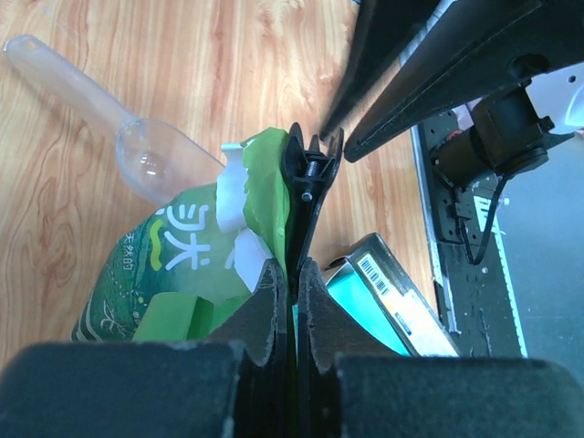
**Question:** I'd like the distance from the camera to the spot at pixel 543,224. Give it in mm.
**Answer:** 575 millimeters

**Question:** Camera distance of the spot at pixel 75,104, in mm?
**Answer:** 302 millimeters

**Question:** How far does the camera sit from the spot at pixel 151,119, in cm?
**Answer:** 30.6 centimeters

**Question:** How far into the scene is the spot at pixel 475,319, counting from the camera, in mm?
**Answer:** 443 millimeters

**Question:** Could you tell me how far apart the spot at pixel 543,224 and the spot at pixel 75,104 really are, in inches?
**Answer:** 24.0 inches

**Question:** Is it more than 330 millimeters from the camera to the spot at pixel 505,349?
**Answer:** yes

